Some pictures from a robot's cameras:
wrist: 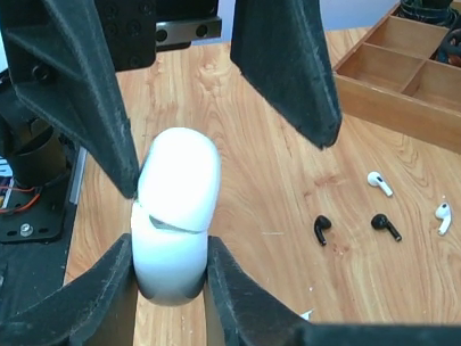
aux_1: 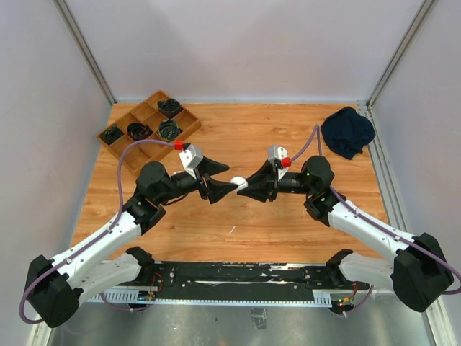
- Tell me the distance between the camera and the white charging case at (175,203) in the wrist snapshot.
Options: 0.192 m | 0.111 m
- 0.111 m
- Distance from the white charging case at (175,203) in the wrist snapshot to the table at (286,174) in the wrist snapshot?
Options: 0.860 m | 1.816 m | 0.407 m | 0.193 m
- 0.407 m
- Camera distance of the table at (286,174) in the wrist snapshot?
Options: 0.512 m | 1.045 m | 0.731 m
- 0.512 m
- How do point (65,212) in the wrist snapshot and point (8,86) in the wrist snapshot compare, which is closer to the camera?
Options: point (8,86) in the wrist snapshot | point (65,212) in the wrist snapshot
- point (8,86) in the wrist snapshot
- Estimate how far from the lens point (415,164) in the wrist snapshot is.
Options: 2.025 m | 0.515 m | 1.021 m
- 0.515 m
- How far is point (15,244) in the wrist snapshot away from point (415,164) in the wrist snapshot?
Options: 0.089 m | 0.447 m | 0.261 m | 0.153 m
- 0.447 m
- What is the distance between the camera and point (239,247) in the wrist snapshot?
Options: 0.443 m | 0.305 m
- 0.443 m
